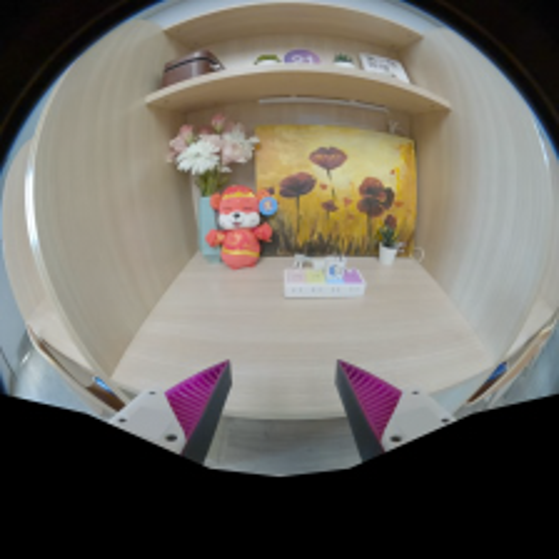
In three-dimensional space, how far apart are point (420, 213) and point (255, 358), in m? Best guess: 0.63 metres.
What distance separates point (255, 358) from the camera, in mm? 349 millimetres from the camera.
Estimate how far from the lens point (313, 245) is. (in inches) I'd estimate 25 inches.
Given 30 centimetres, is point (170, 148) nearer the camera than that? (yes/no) No
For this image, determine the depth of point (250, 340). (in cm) Looks like 38 centimetres.
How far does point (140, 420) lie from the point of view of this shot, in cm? The camera is 7 centimetres from point (140, 420).
